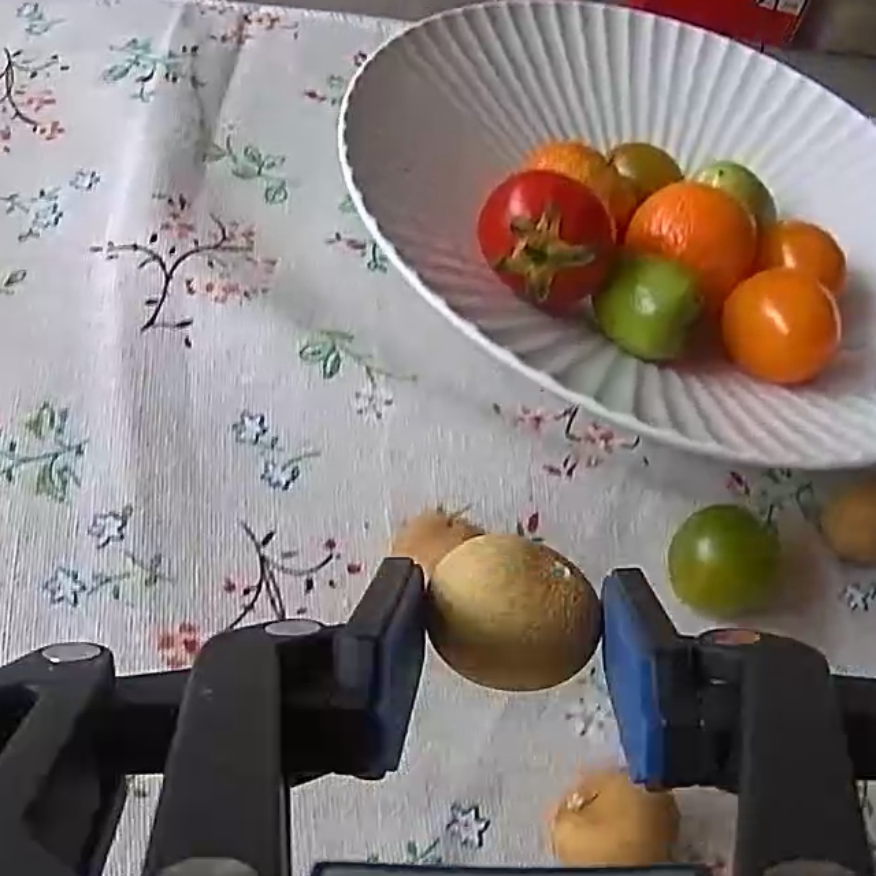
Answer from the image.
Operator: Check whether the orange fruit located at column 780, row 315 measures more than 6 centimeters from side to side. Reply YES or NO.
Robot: NO
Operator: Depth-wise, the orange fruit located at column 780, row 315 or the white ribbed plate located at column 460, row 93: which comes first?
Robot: The orange fruit is nearer.
